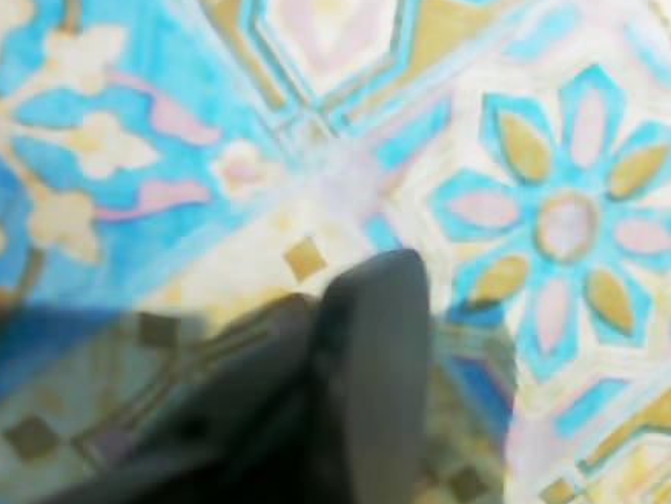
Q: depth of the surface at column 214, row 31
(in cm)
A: approximately 19.5 centimetres
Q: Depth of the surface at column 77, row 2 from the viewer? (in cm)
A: approximately 19.5 centimetres
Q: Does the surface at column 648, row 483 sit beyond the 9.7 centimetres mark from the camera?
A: yes
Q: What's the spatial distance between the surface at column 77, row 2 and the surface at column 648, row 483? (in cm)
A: approximately 16.6 centimetres
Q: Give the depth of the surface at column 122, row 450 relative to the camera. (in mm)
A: approximately 196 millimetres
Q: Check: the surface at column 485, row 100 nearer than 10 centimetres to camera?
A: no
